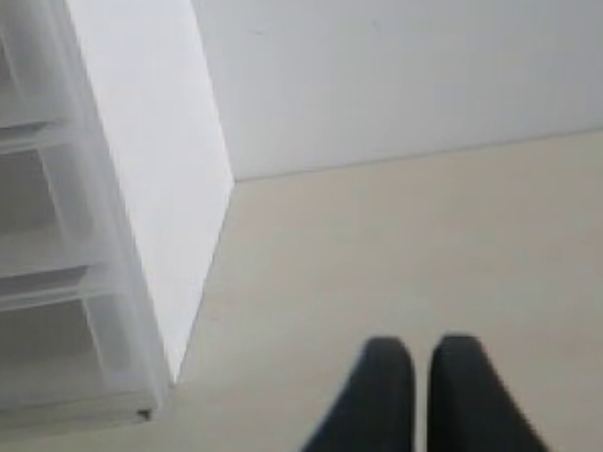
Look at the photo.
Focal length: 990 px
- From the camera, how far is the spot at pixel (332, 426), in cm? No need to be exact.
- 9 centimeters
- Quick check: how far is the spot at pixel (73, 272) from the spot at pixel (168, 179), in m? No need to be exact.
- 0.09 meters
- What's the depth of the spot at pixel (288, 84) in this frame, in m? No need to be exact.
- 0.67 meters
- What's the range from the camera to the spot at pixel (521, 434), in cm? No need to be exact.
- 9 centimeters
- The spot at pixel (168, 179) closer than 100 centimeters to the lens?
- yes
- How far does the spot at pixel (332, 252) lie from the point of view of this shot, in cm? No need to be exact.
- 61 centimeters
